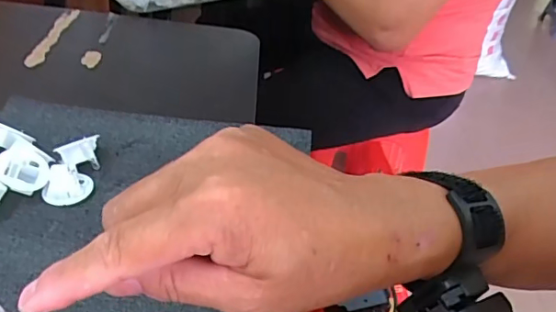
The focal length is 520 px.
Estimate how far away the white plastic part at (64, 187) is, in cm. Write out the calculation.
Edge pixels: (42, 189), (93, 189)
Real size ≈ 3.6 cm
Size in pixels = 93 − 42 = 51 px
Distance from the camera = focal length × real size ÷ size in pixels = 520 × 3.6 ÷ 51 = 36.7 cm
